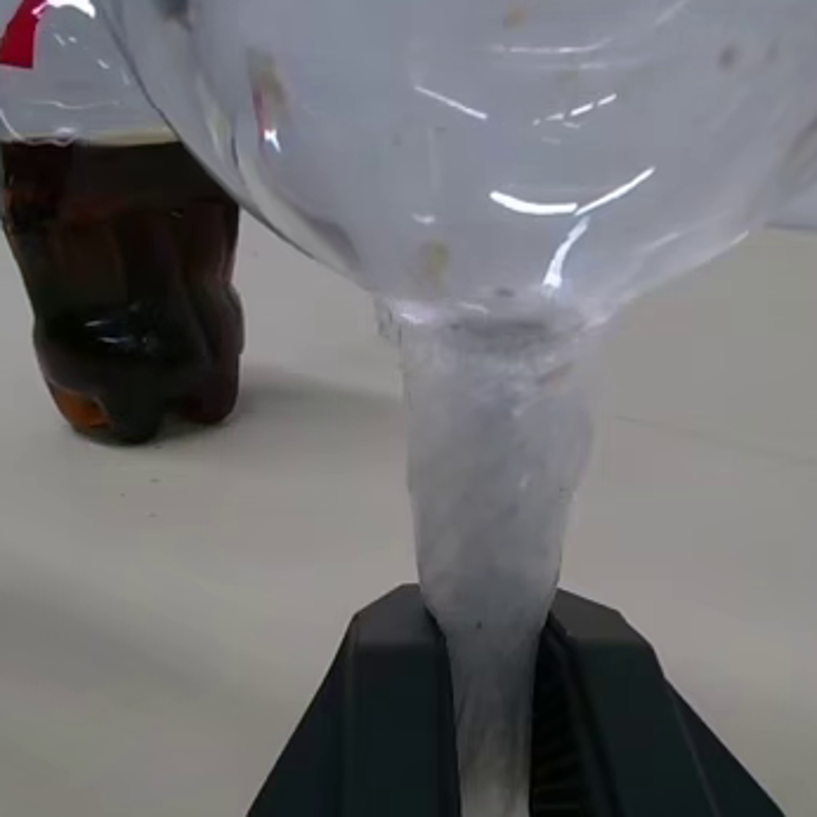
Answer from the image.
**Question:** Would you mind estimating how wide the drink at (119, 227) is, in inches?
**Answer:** That'd be about 2.3 inches.

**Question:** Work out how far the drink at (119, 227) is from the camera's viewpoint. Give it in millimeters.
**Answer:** Depth: 254 millimeters.

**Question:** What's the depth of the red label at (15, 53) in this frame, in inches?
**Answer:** The depth is 9.0 inches.

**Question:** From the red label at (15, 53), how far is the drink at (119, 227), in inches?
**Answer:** Estimated: 1.9 inches.

